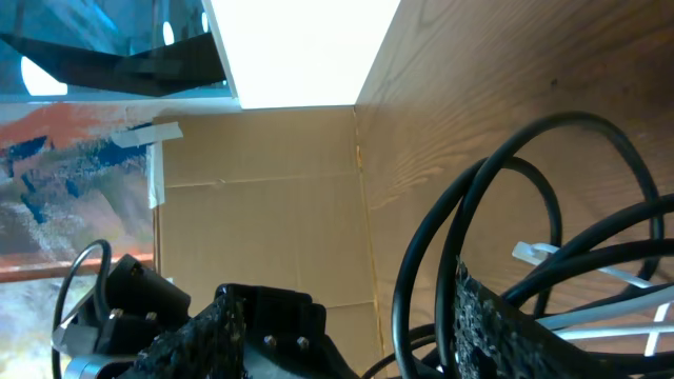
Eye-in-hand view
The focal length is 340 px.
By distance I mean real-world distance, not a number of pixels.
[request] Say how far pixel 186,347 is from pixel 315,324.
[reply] 6.2 inches
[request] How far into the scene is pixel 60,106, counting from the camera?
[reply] 38.7 inches
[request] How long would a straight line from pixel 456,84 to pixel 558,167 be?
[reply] 8.2 inches
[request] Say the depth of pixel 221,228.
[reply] 37.9 inches
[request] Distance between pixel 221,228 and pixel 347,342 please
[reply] 18.6 inches
